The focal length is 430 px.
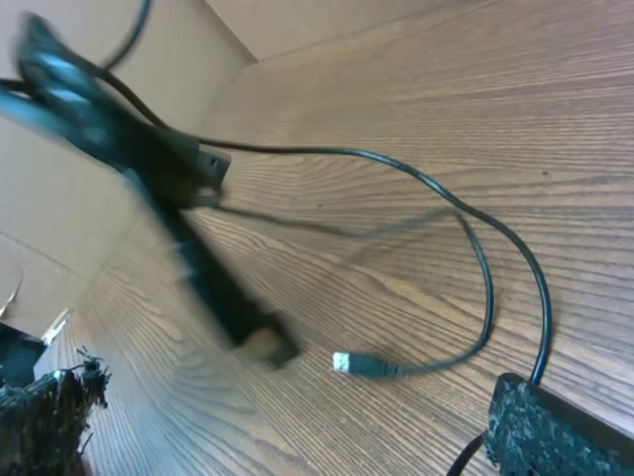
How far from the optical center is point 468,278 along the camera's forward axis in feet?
1.08

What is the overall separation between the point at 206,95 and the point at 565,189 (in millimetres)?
864

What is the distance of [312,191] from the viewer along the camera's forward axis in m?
0.53

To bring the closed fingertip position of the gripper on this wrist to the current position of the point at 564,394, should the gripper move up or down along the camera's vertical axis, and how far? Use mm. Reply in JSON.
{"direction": "down", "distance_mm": 54}

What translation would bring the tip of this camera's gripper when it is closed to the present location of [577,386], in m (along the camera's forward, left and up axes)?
(0.154, -0.152, -0.049)

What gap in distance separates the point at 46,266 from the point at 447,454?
0.87 meters

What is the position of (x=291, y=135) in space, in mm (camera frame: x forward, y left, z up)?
(651, 40, 156)

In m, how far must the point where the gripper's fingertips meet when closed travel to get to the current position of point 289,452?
0.29

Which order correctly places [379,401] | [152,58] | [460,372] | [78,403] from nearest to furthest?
[78,403]
[460,372]
[379,401]
[152,58]

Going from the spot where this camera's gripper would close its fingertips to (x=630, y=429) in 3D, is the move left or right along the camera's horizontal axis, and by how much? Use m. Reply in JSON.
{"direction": "right", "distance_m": 0.164}

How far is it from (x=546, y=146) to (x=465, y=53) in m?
0.19

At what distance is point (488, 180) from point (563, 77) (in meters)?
0.11

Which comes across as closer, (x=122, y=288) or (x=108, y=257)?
(x=122, y=288)

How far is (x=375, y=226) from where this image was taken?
0.42 m

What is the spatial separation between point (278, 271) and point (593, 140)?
0.32 meters

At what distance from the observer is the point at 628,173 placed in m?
0.30

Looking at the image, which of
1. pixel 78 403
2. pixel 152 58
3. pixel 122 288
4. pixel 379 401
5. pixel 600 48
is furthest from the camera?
pixel 152 58

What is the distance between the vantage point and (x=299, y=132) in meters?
0.64

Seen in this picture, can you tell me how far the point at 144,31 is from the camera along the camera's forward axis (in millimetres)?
884

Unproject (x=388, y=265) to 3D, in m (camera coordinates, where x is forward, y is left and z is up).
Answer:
(0.386, -0.063, -0.024)

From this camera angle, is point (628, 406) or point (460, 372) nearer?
point (628, 406)

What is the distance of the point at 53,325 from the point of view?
2.873ft

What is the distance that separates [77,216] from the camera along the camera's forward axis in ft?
2.86

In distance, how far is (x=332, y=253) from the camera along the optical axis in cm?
44.3

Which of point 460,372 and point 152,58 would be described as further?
point 152,58

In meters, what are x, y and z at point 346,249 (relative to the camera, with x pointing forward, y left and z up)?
(0.433, -0.029, -0.011)

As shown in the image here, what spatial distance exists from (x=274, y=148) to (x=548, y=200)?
429mm
